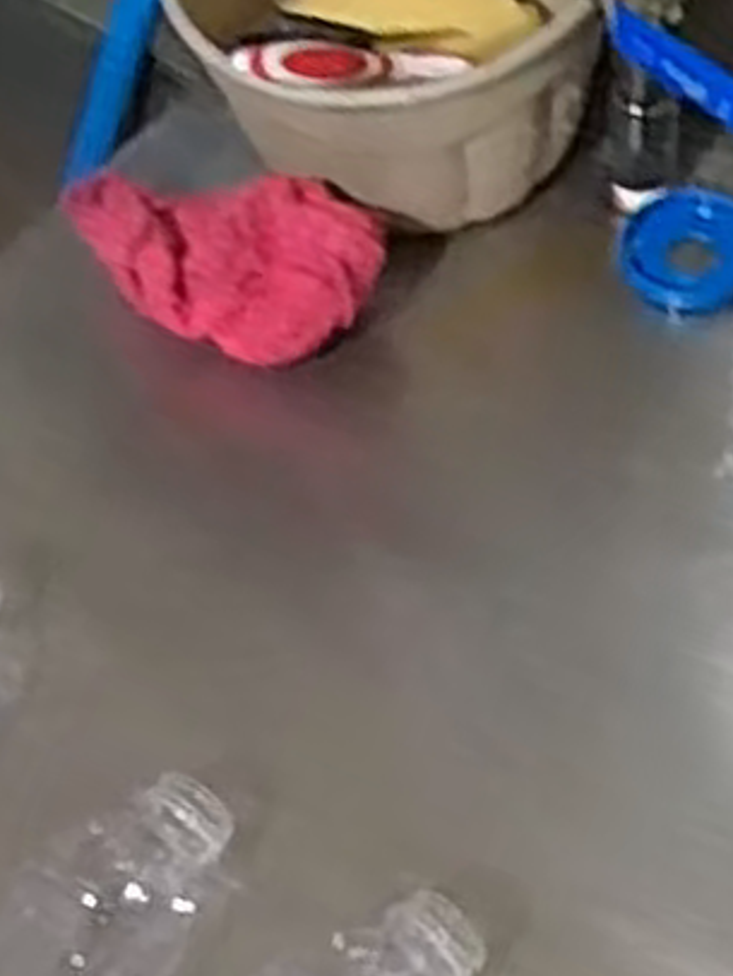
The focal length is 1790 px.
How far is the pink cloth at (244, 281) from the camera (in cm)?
69.9
